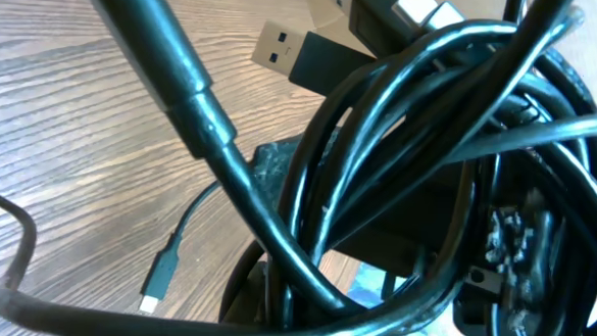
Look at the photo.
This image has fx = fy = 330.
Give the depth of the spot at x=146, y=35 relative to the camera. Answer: Somewhere near 0.046m.
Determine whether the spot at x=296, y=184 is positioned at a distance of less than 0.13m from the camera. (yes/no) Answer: yes
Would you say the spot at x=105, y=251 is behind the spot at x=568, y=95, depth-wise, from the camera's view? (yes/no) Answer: yes
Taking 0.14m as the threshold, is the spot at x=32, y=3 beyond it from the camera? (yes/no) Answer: yes
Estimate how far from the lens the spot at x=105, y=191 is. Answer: Its depth is about 0.305m.
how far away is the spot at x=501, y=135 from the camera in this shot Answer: 0.087m, roughly.
